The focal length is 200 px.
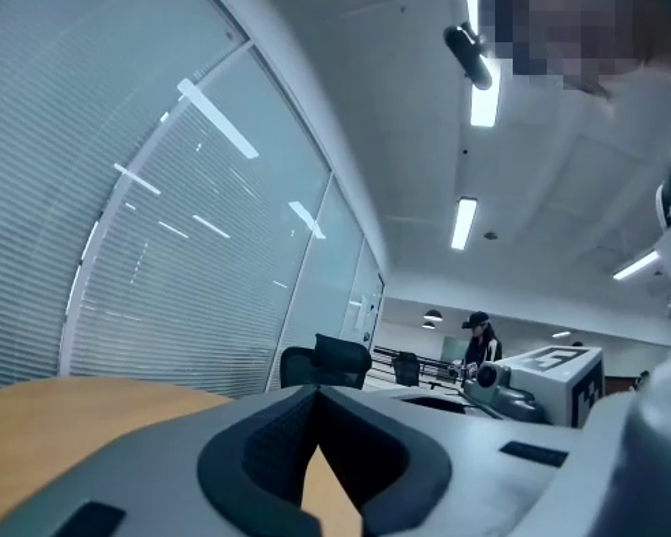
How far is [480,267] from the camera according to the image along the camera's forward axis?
160.23 inches

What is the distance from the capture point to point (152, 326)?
589 mm

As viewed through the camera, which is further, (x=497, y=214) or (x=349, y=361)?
(x=497, y=214)

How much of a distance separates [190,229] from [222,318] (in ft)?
1.474

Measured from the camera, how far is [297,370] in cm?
88.6

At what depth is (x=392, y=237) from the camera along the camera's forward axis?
166.56 inches

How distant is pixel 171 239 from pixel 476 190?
3.792 meters

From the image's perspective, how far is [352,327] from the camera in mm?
2685

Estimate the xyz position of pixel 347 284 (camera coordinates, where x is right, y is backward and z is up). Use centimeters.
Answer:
(13.4, -234.8, -17.8)

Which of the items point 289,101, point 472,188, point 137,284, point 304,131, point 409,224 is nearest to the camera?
point 137,284

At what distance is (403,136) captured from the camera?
2475mm

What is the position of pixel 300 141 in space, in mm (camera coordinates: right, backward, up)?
(-226, -1310, 892)

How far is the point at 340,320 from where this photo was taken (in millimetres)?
2281

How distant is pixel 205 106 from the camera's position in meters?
0.665

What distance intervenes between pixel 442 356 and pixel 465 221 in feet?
11.980

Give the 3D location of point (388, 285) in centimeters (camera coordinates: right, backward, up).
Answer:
(112.2, -434.2, -35.5)

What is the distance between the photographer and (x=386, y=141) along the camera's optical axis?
8.516ft

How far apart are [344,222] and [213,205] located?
1443 millimetres

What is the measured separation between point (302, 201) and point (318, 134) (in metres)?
0.585

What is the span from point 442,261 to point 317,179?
3756 mm

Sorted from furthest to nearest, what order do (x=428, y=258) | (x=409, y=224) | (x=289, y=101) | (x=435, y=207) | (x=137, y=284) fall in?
(x=428, y=258) → (x=409, y=224) → (x=435, y=207) → (x=289, y=101) → (x=137, y=284)

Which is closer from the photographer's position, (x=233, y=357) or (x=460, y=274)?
(x=233, y=357)

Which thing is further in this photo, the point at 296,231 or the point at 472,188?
the point at 472,188
